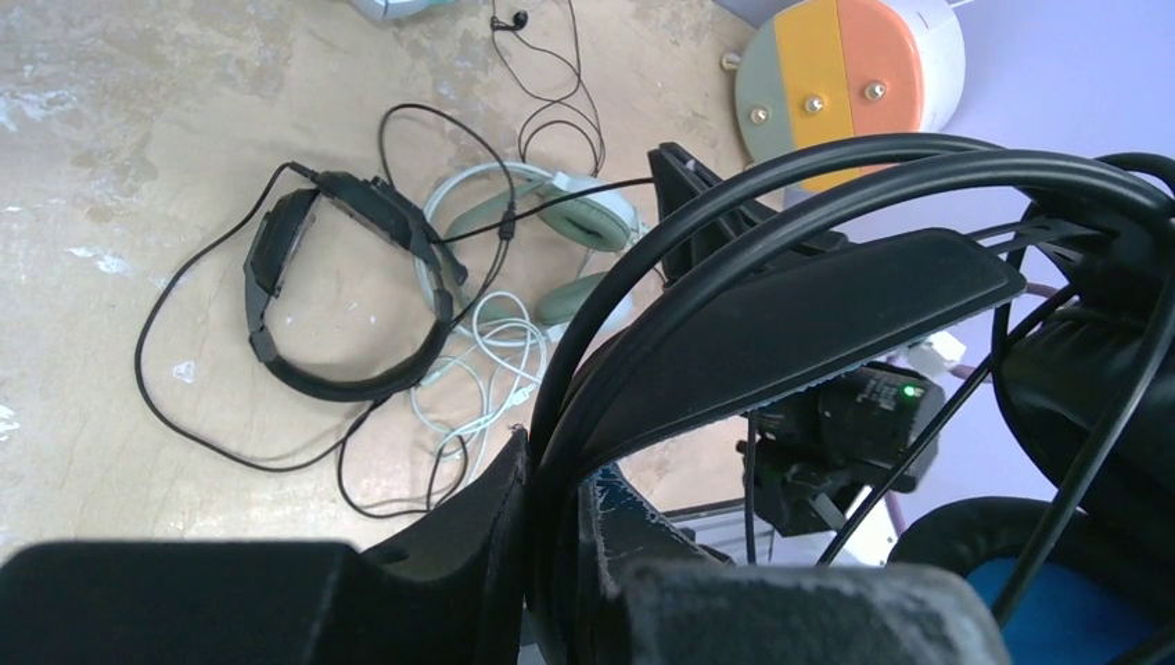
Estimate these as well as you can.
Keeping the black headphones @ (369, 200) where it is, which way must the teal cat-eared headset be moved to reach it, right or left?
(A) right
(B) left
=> B
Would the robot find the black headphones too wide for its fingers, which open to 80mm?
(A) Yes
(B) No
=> A
